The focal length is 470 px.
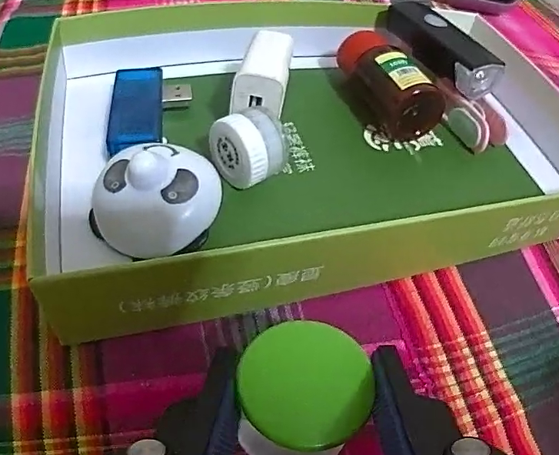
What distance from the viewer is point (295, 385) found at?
4.09 inches

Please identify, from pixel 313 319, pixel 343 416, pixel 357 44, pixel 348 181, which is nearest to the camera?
pixel 343 416

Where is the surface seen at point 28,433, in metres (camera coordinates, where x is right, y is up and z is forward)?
(-0.073, -0.058, 0.112)

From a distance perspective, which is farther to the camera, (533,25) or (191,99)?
(533,25)

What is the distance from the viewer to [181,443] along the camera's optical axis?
3.17 inches

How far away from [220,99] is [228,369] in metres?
0.140

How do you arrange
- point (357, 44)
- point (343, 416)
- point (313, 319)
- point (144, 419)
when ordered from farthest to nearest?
point (357, 44)
point (313, 319)
point (144, 419)
point (343, 416)

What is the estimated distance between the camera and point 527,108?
0.232 meters

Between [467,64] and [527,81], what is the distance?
6.0 centimetres

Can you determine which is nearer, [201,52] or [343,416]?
[343,416]

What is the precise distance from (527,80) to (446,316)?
0.153 m

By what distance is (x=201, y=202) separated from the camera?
5.78 inches

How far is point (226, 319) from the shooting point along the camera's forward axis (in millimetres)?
145

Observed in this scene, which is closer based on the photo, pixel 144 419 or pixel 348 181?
pixel 144 419

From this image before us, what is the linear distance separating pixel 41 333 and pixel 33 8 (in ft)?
0.775

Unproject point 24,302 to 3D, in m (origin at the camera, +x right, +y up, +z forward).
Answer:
(-0.083, -0.024, 0.137)

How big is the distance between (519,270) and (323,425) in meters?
0.119

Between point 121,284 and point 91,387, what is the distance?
0.122 feet

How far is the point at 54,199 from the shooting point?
15.2 cm

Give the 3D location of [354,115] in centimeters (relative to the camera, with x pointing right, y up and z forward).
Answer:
(3.5, 5.3, 21.8)

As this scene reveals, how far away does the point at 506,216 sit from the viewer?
0.492 feet

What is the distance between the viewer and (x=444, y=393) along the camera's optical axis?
13.8 cm

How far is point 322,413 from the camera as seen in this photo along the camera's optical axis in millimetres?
100
